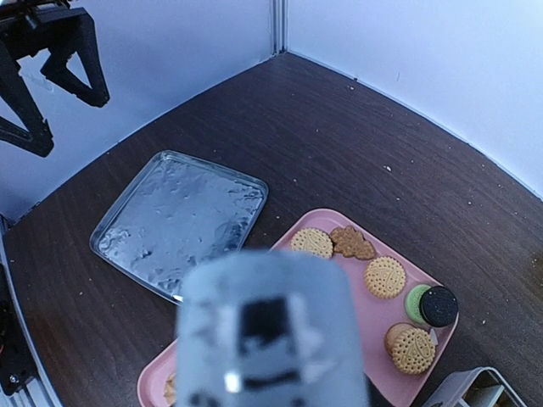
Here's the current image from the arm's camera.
Estimate the distance from the camera to the spot at pixel (143, 366).
(a) 11 centimeters (b) 24 centimeters
b
checking depth order, the spot at pixel (32, 222) or the spot at pixel (81, 326) nearer the camera?
(a) the spot at pixel (81, 326) (b) the spot at pixel (32, 222)
a
What depth would a depth sensor at the camera report for the spot at pixel (101, 359)?
(a) 24 centimeters (b) 52 centimeters
a
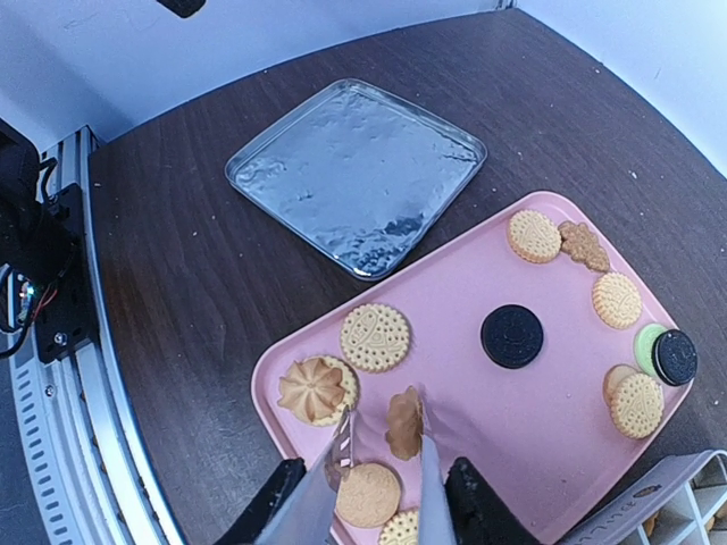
Estimate the distance from the camera to the spot at pixel (64, 360).
(a) 40 centimeters (b) 25 centimeters
b
checking depth order, the spot at pixel (691, 371) or the spot at pixel (651, 199) nearer the camera?
(a) the spot at pixel (691, 371) (b) the spot at pixel (651, 199)
a
What depth would a depth sensor at the camera report for the spot at pixel (50, 279)?
(a) 13 centimeters (b) 27 centimeters (c) 7 centimeters
b
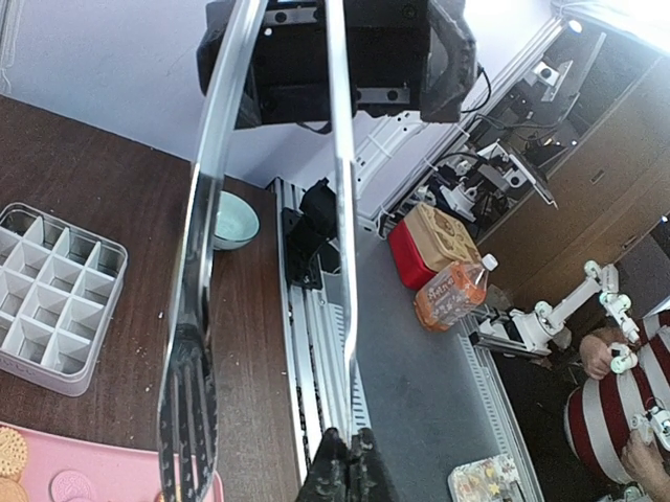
Estimate the distance from the camera to the spot at pixel (117, 43).
(a) 33 centimeters (b) 23 centimeters (c) 70 centimeters (d) 48 centimeters
d
checking depth order, the spot at pixel (496, 258) or the spot at pixel (605, 409) nearer the camera?
(a) the spot at pixel (605, 409) (b) the spot at pixel (496, 258)
a
What depth would a depth sensor at the camera report for the spot at pixel (504, 150)?
(a) 40 centimeters (b) 25 centimeters (c) 64 centimeters
c
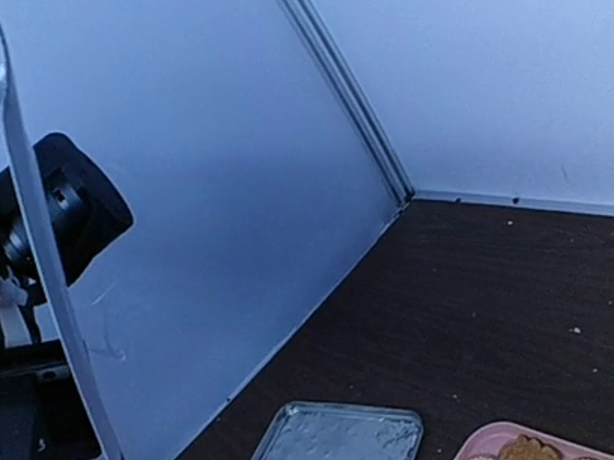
Estimate the distance from the camera to the spot at pixel (384, 296).
(a) 100 centimeters (b) 67 centimeters
b
checking depth order, the spot at pixel (59, 354) or the spot at pixel (525, 185) nearer the camera?
(a) the spot at pixel (525, 185) (b) the spot at pixel (59, 354)
b
What depth would a depth sensor at the camera report for the spot at pixel (240, 2)?
(a) 66 centimeters (b) 40 centimeters (c) 25 centimeters
a
